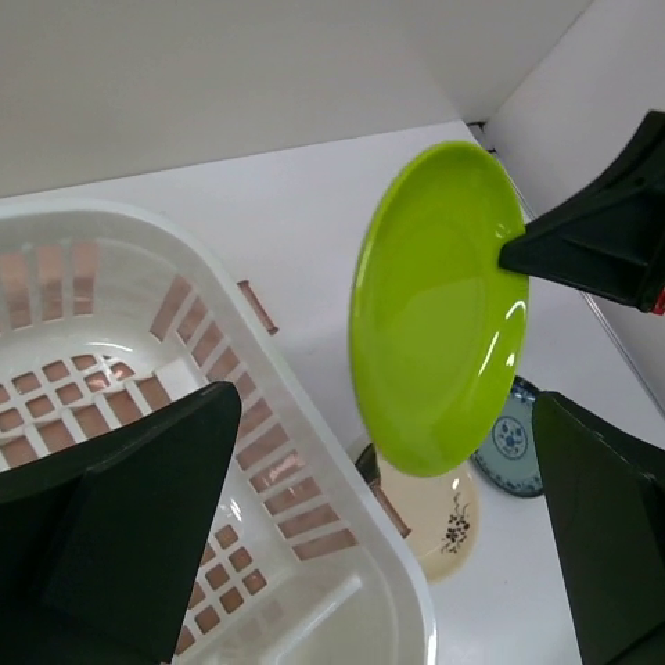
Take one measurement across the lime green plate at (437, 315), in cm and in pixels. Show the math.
Actual size: about 14.5 cm
Opposite edges: (429, 474), (447, 142)
Size in pixels = sqrt((447 - 429)^2 + (474 - 142)^2) = 332 px
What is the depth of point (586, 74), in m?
0.794
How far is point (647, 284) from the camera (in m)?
0.298
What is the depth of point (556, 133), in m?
0.858
